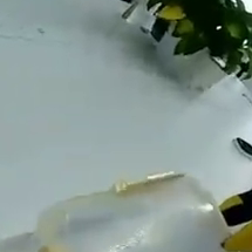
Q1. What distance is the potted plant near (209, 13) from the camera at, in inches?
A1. about 20.5 in

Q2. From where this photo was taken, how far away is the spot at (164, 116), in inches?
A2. about 18.0 in

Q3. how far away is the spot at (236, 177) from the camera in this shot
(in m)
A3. about 0.493 m

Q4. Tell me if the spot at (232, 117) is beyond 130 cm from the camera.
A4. no

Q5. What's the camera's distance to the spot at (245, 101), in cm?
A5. about 120.6 cm

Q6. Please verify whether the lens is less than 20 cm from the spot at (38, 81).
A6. no

